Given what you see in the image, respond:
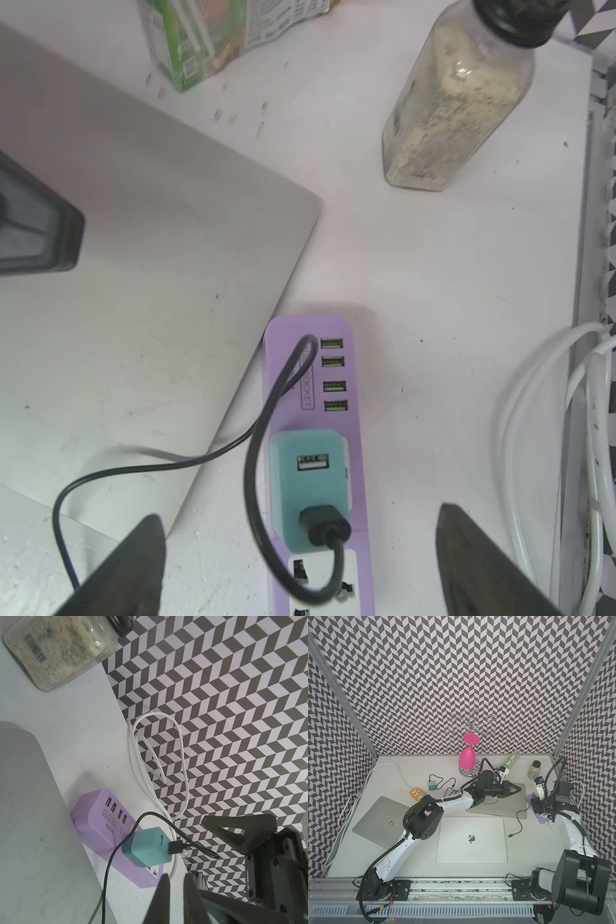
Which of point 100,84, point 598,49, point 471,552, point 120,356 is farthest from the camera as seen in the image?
point 598,49

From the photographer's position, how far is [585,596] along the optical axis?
247 millimetres

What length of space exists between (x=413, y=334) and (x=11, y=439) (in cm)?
24.7

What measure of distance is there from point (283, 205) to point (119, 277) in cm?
11.8

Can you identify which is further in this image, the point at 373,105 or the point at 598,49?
the point at 598,49

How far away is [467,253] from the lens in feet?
0.959

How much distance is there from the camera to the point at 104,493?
17.5 centimetres

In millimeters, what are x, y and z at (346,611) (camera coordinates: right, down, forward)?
(18, 137, 172)

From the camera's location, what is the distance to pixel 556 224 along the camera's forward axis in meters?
0.329

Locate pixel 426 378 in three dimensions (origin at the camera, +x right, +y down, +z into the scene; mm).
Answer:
(79, 45, 253)

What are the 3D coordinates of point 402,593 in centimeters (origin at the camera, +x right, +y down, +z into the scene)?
(5.3, 15.4, 20.9)

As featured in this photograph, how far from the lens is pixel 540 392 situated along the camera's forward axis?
275 millimetres

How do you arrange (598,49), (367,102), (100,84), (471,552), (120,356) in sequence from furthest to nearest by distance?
(598,49), (367,102), (100,84), (120,356), (471,552)

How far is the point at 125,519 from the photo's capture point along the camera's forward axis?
0.175 m

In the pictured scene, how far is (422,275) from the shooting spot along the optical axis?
0.904 ft

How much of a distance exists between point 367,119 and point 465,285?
14.5cm

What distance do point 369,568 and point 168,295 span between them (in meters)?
0.174

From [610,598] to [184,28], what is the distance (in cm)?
44.1

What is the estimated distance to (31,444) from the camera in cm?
17.2

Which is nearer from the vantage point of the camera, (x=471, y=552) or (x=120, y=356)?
(x=471, y=552)

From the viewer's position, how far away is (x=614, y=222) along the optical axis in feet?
1.171

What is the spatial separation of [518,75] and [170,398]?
0.802 feet

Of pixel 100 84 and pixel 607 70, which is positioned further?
pixel 607 70
